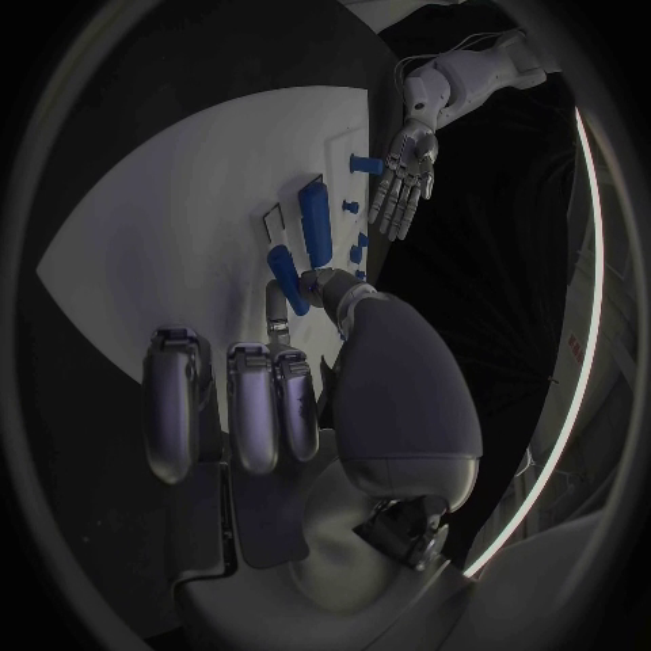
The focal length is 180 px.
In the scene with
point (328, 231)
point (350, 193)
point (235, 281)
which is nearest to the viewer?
point (235, 281)

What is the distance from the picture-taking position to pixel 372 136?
25.4 cm

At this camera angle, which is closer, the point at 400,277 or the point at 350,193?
the point at 350,193

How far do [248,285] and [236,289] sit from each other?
0.038ft

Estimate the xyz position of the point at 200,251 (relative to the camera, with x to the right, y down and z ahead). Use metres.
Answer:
(-0.070, -0.034, 0.090)

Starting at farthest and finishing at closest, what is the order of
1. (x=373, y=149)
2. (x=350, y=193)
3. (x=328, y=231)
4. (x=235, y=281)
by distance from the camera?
(x=373, y=149), (x=350, y=193), (x=328, y=231), (x=235, y=281)

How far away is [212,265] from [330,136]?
16.6 centimetres

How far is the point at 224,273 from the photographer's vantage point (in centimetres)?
11.0

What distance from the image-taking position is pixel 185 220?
0.249ft

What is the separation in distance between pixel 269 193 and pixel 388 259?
27.56 inches

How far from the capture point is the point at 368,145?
24.8cm

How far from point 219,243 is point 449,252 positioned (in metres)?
0.82

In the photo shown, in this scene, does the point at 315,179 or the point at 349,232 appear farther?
the point at 349,232

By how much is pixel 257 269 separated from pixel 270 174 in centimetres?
6.0

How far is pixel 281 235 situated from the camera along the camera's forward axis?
0.432ft

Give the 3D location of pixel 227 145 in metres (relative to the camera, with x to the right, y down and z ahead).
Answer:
(-0.056, -0.086, 0.080)

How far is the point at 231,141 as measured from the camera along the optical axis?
0.268 ft

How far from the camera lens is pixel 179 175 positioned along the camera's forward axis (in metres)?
0.07

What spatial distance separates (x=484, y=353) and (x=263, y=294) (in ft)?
3.05

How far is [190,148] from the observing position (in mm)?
64

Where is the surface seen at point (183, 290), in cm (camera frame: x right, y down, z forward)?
(-7.9, -1.6, 8.7)

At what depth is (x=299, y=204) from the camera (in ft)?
0.43
